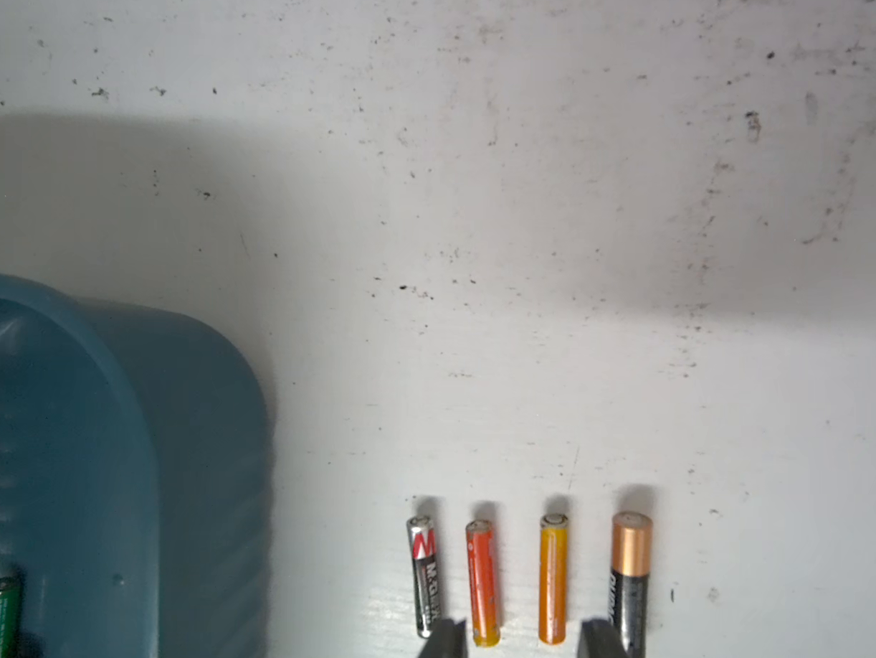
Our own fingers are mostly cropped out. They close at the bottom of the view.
The sideways correction needed to align the end effector with the black-and-copper battery seen at (631,527) is 4.1 cm to the right.
The separation between the fingertips and the green battery seen at (5,590) measures 25.2 cm.
The approach depth from the fingertips to the black-and-copper battery seen at (631,527) is about 6.3 cm.
